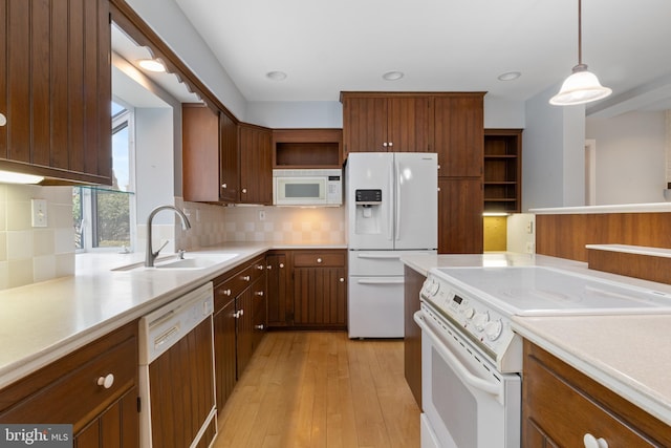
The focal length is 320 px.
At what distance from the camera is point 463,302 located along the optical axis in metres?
1.14

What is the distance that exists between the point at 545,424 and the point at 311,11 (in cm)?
229

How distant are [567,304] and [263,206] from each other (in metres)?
3.22

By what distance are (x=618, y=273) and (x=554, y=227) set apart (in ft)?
2.14

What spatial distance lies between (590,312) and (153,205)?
267 cm

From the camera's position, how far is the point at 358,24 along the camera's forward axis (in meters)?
2.16

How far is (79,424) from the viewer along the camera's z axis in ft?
2.51

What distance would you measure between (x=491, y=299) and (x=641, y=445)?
1.57 feet

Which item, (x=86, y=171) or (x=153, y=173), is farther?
(x=153, y=173)

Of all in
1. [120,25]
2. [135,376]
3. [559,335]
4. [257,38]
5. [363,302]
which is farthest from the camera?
[363,302]

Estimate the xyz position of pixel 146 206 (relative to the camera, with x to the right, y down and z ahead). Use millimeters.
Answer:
(-1453, -137, 2471)

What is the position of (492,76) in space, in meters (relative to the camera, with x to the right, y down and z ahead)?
(1.45, -1.36, 2.97)

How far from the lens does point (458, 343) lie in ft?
3.75

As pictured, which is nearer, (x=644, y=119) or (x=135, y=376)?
(x=135, y=376)

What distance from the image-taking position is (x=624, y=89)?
338 centimetres

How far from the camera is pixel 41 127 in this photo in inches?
39.0

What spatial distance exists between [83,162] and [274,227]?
2618 millimetres

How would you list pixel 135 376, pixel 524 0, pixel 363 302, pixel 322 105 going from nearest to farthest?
pixel 135 376 < pixel 524 0 < pixel 363 302 < pixel 322 105

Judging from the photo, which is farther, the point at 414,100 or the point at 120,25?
the point at 414,100

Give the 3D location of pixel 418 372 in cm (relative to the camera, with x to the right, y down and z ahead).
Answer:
(46, 82, 177)

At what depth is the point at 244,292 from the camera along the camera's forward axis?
2.31 m

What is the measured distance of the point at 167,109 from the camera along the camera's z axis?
2.52 m

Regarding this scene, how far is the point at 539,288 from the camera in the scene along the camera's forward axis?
3.74 feet
